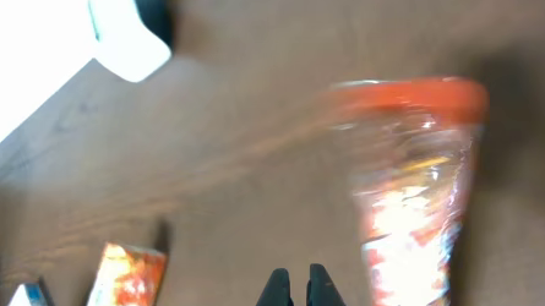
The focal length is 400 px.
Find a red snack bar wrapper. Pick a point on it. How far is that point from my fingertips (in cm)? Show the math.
Where the fingertips would meet: pixel (289, 299), depth ≈ 9.5 cm
Red snack bar wrapper: pixel (120, 302), depth ≈ 35.2 cm
Ahead = object depth − fingertip depth = 35.2 − 9.5 = 25.7 cm
Right of the fingertips ≈ -15.1 cm
Down from the fingertips ≈ 9.8 cm
Distance = √(ahead² + right² + down²) = √(25.7² + (-15.1)² + 9.8²) = 31.4 cm
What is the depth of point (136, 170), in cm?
47.0
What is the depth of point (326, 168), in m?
0.306
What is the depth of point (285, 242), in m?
0.308
